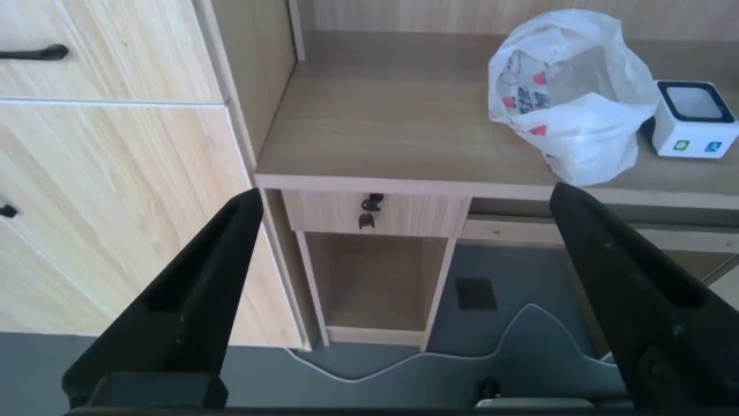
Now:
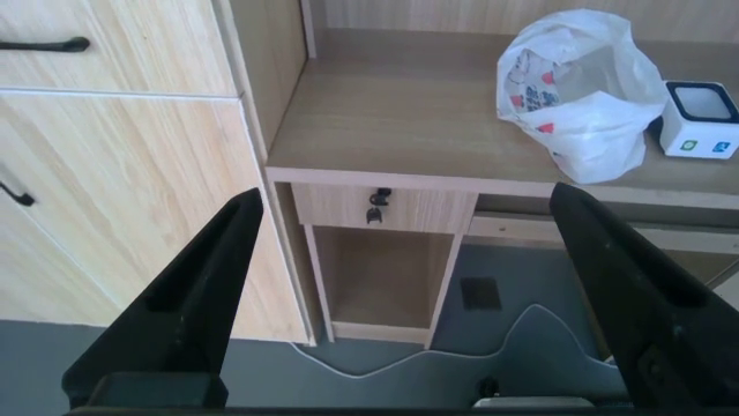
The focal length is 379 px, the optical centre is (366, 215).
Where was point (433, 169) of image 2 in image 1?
[425, 173]
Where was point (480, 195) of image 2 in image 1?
[474, 199]
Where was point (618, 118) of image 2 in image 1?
[610, 119]
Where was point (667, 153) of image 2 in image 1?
[660, 153]
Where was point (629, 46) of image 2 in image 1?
[620, 46]
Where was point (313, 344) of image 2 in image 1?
[308, 349]
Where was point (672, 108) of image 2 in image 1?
[664, 108]
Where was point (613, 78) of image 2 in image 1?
[605, 78]
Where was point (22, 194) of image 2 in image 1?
[4, 206]
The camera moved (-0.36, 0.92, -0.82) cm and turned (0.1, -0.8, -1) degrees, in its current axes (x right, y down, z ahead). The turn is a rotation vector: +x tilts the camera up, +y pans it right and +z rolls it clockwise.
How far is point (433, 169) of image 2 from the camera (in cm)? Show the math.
Same point in image 1: (425, 173)
Lens distortion: small
Without the rotation = (425, 173) rotated by (-0.1, 0.8, 1) degrees = (431, 175)
Disparity in y = 175 - 169 = 6 px, too small to triangulate
Depth by eye ~ 50.8 cm
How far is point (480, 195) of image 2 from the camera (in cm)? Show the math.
Same point in image 1: (474, 199)
Lens distortion: small
Without the rotation = (474, 199) rotated by (-0.1, 0.8, 1) degrees = (480, 202)
Disparity in y = 202 - 195 = 7 px, too small to triangulate
Depth by eye ~ 55.9 cm
